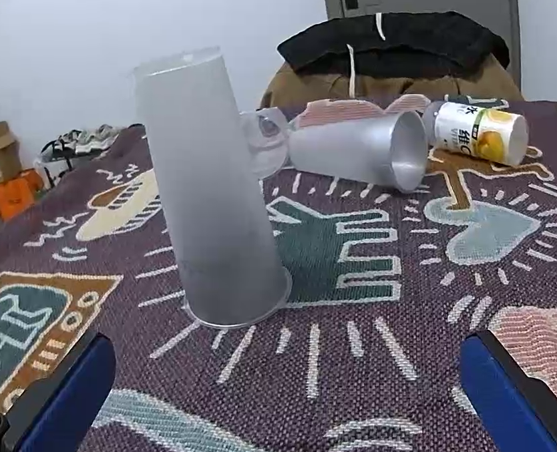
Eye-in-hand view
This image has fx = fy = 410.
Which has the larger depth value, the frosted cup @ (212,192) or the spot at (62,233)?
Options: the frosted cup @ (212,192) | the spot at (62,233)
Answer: the spot at (62,233)
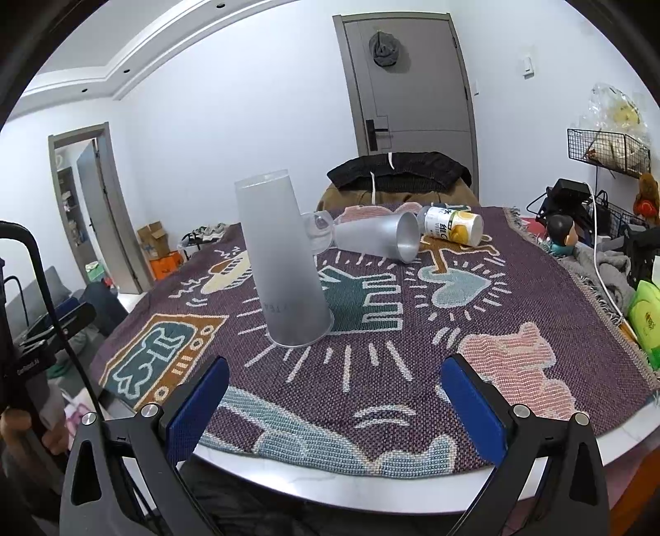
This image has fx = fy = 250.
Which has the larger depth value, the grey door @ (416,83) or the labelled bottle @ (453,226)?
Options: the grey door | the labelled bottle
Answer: the grey door
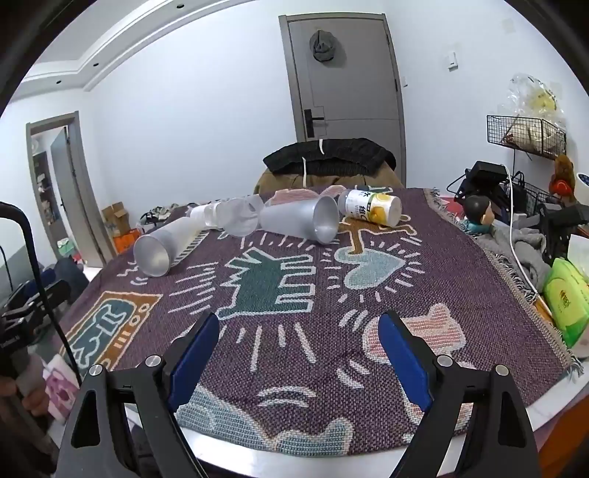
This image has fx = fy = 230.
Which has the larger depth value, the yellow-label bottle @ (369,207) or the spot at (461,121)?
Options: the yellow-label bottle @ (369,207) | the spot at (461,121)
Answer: the spot at (461,121)
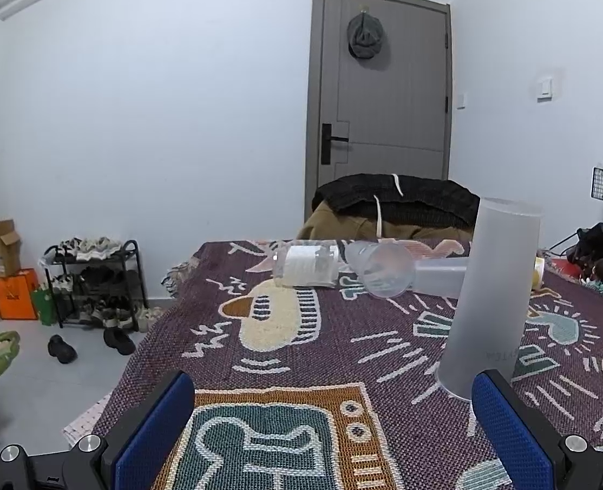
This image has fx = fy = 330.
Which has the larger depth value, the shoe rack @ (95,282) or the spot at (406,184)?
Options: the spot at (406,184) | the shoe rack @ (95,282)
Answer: the shoe rack @ (95,282)
